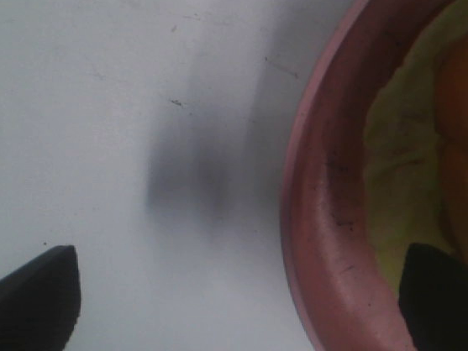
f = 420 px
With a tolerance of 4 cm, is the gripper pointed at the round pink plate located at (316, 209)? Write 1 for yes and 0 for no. 1
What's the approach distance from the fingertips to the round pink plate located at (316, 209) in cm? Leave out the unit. 3.8
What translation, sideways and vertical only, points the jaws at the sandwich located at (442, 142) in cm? right by 5.9 / up by 3.5
